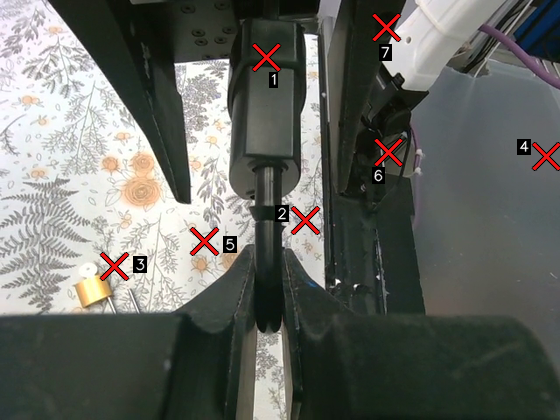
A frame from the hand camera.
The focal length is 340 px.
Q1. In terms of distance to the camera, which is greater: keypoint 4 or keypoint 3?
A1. Keypoint 4.

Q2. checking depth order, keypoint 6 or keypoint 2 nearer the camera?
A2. Keypoint 2.

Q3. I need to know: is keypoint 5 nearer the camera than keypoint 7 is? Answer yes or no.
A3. No.

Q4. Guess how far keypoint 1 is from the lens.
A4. Around 12.6 centimeters.

